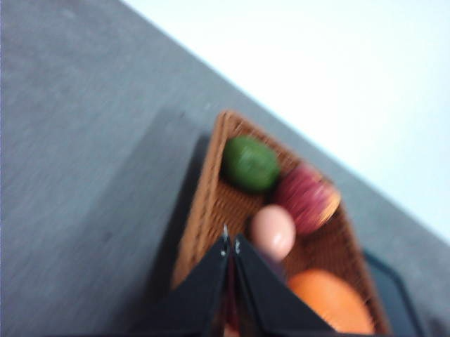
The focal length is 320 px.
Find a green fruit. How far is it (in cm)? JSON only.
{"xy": [251, 163], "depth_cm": 35.1}
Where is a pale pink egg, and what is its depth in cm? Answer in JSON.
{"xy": [273, 232], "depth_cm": 29.7}
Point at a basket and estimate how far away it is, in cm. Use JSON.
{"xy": [204, 211], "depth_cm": 22.0}
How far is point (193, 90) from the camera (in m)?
0.51
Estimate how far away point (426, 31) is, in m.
0.64
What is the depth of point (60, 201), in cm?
22.6
